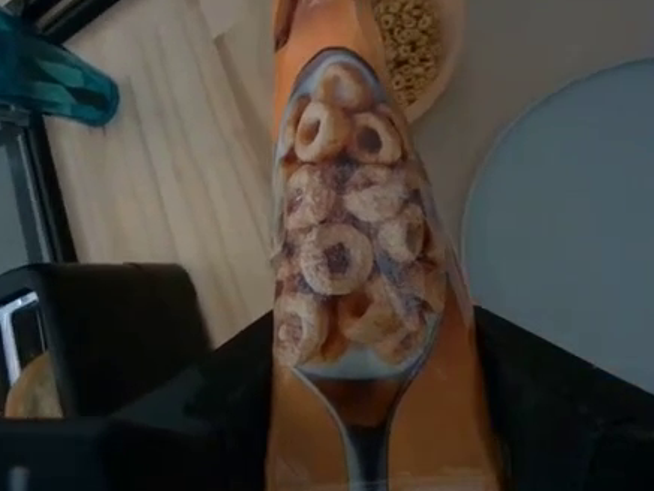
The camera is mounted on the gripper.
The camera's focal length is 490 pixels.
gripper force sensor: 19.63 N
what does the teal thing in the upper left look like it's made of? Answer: it looks like clear tinted plastic or glass.
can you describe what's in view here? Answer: an orange cereal package with a picture of a spoonful of ring-shaped cereal fills the middle of the view, between the dark gripper parts. behind it is a bowl with cereal rings in it, on a pale surface. there's also a teal see-through cup at the upper left, a big light blue round thing on the right and a black object at the lower left.
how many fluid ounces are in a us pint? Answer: 16 fluid ounces
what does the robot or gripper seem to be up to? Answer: pouring cereal into a bowl
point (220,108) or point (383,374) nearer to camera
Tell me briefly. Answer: I'd say point (383,374).
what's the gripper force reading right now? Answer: 19.63 N
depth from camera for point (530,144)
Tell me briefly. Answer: Approximately 0.368 metres.
